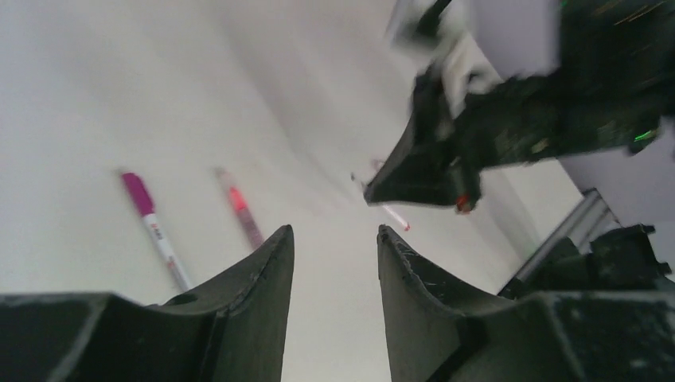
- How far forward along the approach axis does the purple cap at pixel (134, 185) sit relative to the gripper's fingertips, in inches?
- about 4.3 in
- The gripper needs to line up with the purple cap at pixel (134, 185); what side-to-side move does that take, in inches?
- left: 6.8 in
